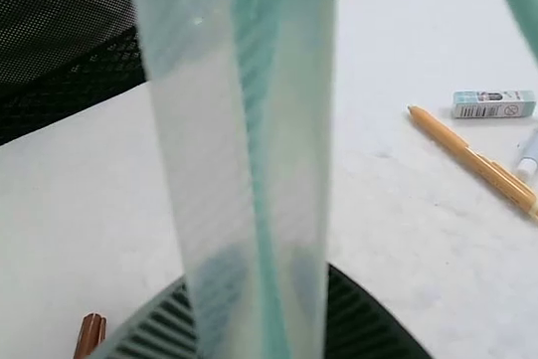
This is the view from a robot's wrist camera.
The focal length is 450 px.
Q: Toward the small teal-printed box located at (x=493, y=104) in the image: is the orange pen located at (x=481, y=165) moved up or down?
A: up
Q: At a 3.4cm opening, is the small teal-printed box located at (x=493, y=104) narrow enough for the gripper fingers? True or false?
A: true
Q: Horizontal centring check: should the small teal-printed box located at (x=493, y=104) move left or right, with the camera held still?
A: left
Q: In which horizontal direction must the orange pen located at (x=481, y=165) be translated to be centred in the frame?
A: left
